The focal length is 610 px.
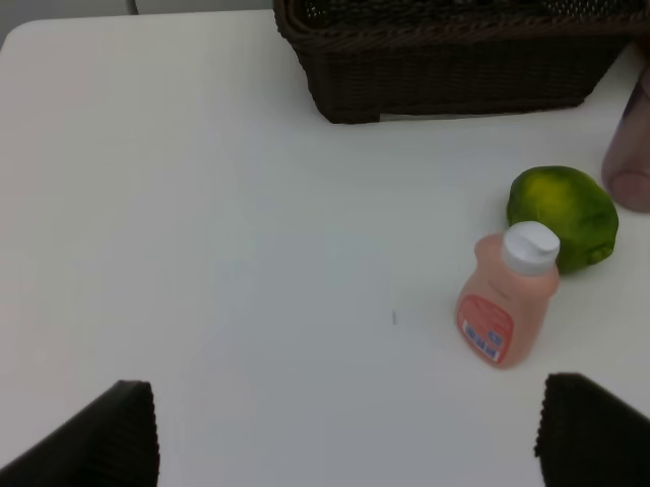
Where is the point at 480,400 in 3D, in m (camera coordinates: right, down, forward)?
(0.092, 0.094, 0.378)

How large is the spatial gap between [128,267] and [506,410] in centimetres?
27.5

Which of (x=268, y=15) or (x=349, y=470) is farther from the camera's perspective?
(x=268, y=15)

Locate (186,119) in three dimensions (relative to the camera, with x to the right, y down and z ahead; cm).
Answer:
(-12.6, -11.2, 54.3)

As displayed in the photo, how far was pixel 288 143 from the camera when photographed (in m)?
0.523

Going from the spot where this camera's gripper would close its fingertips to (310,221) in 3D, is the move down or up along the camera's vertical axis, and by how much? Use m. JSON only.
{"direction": "up", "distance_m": 0.049}

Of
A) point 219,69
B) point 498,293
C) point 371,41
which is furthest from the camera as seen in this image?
point 219,69

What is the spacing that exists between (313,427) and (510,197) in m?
0.214

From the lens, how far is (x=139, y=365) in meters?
0.399

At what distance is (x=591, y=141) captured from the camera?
1.689ft

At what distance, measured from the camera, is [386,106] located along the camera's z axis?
510 mm

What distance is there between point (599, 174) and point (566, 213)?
11.2 cm

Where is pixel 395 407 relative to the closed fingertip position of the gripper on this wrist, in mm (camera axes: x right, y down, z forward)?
(37, 68, 253)

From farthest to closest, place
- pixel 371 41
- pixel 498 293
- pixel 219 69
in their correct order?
1. pixel 219 69
2. pixel 371 41
3. pixel 498 293

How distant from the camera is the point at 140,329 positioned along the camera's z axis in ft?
1.362

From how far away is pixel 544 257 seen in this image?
326 mm

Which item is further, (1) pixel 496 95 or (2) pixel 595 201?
(1) pixel 496 95

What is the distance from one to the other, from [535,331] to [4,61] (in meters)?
0.538

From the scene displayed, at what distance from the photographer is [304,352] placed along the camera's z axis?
0.402 m

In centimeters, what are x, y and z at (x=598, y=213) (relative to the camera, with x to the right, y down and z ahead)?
(17.2, -2.1, 39.8)

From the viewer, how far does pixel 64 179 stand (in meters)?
0.499

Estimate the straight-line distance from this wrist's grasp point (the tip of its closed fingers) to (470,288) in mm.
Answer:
262

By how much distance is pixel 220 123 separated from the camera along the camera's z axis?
1.772ft

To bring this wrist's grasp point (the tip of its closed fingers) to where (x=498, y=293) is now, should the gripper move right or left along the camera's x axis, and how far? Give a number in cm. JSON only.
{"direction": "right", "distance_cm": 9.1}

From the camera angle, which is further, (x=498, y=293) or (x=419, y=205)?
(x=419, y=205)

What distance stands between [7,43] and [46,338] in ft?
1.160

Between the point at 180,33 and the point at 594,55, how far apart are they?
1.268ft
